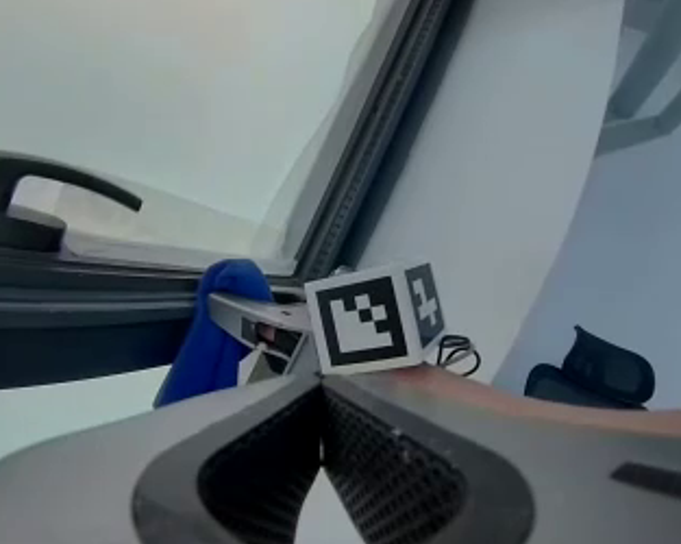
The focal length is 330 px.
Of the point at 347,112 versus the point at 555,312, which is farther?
the point at 555,312

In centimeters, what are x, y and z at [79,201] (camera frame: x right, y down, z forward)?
(-22.1, -5.2, 22.6)

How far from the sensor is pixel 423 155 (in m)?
0.481

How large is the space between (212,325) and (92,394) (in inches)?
7.78

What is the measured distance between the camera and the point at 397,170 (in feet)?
1.617

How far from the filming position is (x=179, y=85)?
244mm

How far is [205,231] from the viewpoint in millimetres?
368

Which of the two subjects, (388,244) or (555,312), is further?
(555,312)

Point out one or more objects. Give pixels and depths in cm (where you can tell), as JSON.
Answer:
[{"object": "cloth", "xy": [201, 338], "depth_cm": 28.7}, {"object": "handle", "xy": [7, 209]}]

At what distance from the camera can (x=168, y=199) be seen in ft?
0.990

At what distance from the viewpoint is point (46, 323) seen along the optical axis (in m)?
0.176

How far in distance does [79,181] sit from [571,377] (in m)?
1.096

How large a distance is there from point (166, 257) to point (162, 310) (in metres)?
0.071

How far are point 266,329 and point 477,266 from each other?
317 mm

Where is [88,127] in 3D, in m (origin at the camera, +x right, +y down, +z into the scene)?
(-0.200, -0.107, 0.199)

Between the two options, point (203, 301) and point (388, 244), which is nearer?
point (203, 301)

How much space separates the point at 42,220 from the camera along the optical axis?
18.3 cm

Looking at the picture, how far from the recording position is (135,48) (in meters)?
0.195
